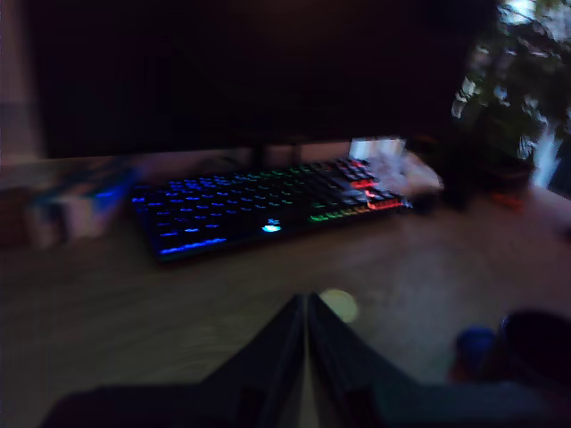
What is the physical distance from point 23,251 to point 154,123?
7.60 inches

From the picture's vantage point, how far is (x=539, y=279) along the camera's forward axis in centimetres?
49.7

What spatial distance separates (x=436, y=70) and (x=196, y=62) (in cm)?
32.2

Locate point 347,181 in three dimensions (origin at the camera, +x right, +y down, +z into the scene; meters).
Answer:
(0.087, -0.053, 0.587)

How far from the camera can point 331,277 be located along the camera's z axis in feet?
1.484

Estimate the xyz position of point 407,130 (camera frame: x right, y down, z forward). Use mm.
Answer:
(170, -124, 577)

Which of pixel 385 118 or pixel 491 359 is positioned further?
pixel 385 118

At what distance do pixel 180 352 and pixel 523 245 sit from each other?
0.480 meters

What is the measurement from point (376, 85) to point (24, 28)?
0.370 m

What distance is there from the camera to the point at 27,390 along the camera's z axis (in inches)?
11.58

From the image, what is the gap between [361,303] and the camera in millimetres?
420

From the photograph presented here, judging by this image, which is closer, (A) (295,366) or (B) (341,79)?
(A) (295,366)

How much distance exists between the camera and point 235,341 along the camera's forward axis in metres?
0.357

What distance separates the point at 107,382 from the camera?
309 millimetres

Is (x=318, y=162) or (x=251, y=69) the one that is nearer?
(x=251, y=69)

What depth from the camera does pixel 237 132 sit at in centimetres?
45.6

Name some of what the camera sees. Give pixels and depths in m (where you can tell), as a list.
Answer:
- blue capsule (475, 342): 0.356 m
- yellow capsule (339, 306)
- cup (540, 342): 0.297 m

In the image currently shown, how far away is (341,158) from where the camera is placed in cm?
63.5
